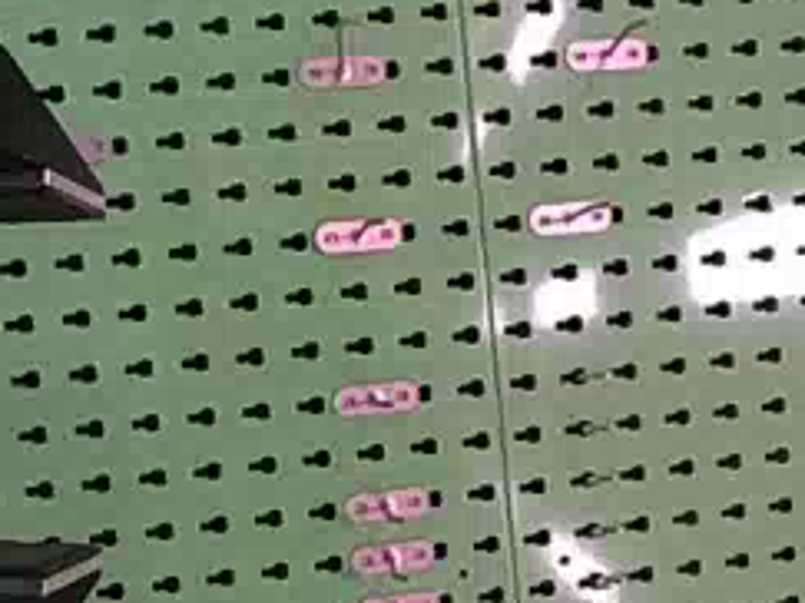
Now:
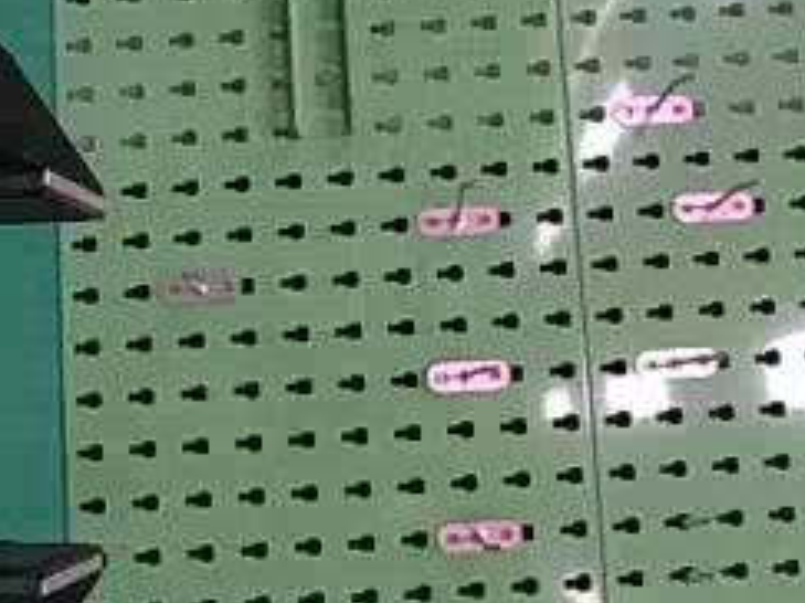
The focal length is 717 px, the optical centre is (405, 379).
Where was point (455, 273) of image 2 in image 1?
[342, 128]
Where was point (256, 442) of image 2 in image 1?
[140, 312]
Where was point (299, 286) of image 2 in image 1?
[176, 145]
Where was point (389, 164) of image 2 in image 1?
[267, 10]
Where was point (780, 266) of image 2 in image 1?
[673, 117]
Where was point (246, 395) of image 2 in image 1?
[127, 263]
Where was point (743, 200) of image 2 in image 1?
[637, 47]
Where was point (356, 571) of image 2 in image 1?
[252, 439]
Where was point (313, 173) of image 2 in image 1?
[184, 21]
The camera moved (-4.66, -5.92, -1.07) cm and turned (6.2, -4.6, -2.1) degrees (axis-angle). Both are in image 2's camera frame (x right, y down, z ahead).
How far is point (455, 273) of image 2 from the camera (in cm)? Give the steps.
Match in image 1: (342, 128)
Lens distortion: small
With the camera's turn undone = (342, 128) rotated by (-6.2, 4.6, 2.1) degrees = (408, 212)
Shift in y = 212 - 273 = -61 px
Pixels from centre = 212 - 379 = -167 px
Depth = (focal length * move down - pixels from centre * move ahead) / shift = (717 * (-5.92) - (-167) * (-1.07)) / (-61) = (-4244.64 - 178.69) / (-61) = -4423.33 / (-61) = 72.5 cm
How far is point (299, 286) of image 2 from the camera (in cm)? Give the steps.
Match in image 1: (176, 145)
Lens distortion: small
With the camera's turn undone = (176, 145) rotated by (-6.2, 4.6, 2.1) degrees = (250, 225)
Shift in y = 225 - 286 = -61 px
Pixels from centre = 225 - 379 = -154 px
Depth = (focal length * move down - pixels from centre * move ahead) / shift = (717 * (-5.92) - (-154) * (-1.07)) / (-61) = (-4244.64 - 164.78) / (-61) = -4409.42 / (-61) = 72.3 cm
